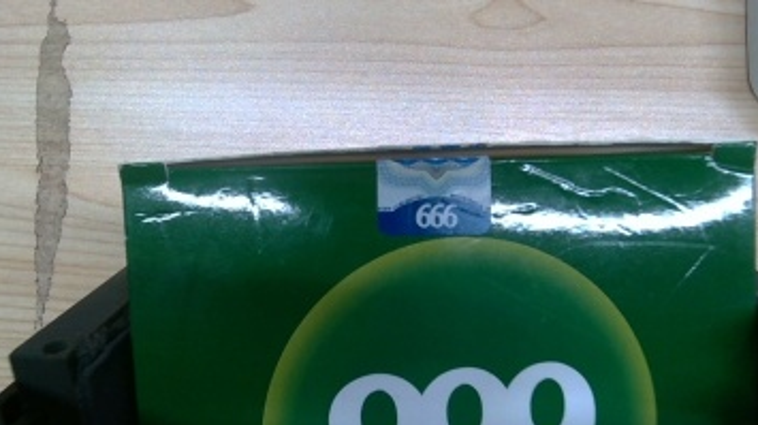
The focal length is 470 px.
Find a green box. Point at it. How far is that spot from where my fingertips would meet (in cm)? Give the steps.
Where the fingertips would meet: at (417, 287), depth ≈ 11.4 cm
Green box: at (492, 361), depth ≈ 6.5 cm
Forward = object depth - fingertip depth = 6.5 - 11.4 = -4.9 cm
Right of the fingertips ≈ 0.6 cm
Down from the fingertips ≈ 0.7 cm
Distance = √(forward² + right² + down²) = √((-4.9)² + 0.6² + 0.7²) = 5.0 cm
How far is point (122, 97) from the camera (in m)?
0.13
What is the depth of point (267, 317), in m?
0.07
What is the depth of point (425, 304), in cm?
6.4
